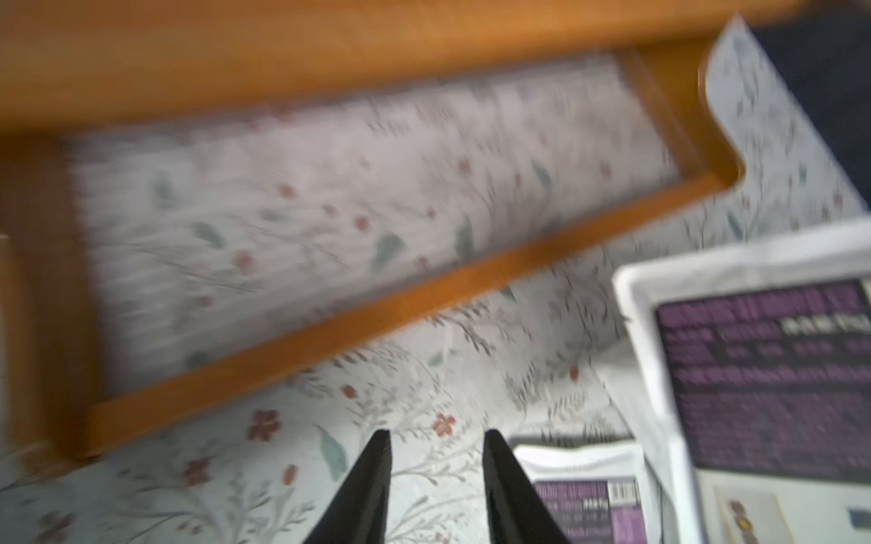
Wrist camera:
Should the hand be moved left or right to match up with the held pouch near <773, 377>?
Going by the photo, right.
